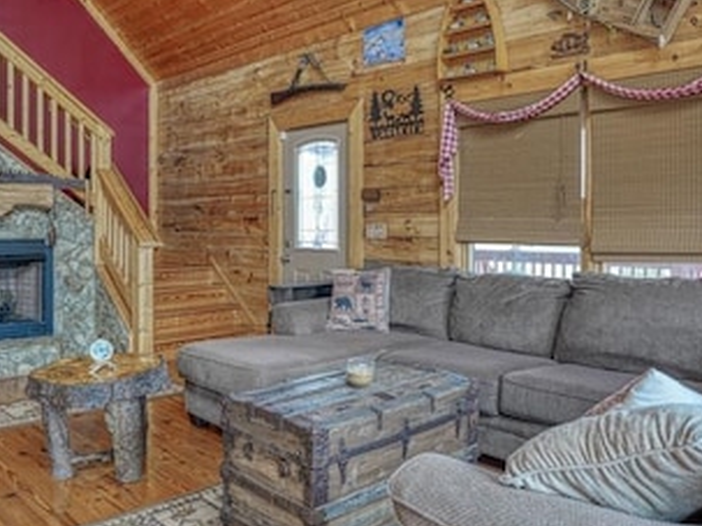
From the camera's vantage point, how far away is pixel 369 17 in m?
5.28

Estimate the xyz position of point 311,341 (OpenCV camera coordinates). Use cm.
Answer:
(-23, 45, 403)

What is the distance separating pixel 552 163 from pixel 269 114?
9.64 feet

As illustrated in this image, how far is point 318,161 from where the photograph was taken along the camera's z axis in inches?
231

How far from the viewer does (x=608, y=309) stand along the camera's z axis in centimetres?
347

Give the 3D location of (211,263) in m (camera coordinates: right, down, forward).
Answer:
(-1.42, -0.02, 6.91)

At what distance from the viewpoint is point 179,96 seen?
7457mm

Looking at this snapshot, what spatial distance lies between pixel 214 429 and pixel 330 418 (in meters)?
1.84

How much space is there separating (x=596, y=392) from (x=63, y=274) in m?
4.45

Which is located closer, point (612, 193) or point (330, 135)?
point (612, 193)

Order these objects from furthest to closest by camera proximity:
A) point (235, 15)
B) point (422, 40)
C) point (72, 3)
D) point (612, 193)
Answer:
point (72, 3) > point (235, 15) > point (422, 40) > point (612, 193)

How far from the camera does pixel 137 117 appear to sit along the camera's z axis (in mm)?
7706

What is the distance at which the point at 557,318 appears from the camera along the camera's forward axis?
12.2ft

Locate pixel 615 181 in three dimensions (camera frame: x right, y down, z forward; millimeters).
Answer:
(1545, -484, 3947)

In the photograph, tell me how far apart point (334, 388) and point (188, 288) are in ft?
13.4

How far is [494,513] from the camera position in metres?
1.37

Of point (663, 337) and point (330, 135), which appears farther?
point (330, 135)

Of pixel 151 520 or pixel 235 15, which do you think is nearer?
pixel 151 520

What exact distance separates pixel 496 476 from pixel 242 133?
5.54m

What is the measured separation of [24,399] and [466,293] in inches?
120

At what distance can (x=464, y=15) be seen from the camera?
4.59 metres

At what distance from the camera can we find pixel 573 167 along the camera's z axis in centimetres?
414

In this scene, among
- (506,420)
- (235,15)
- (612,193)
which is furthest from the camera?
(235,15)
